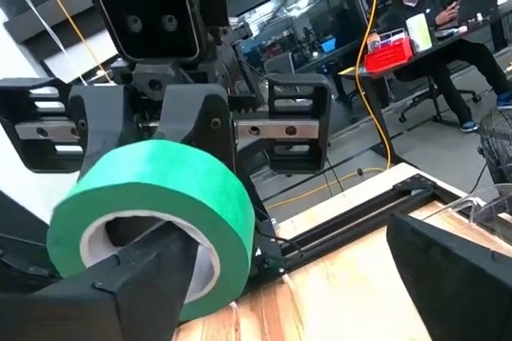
The gripper-frame move from the fingertips to the green tape roll near (160, 179) is 40 mm left, 24 mm up and 18 mm back.
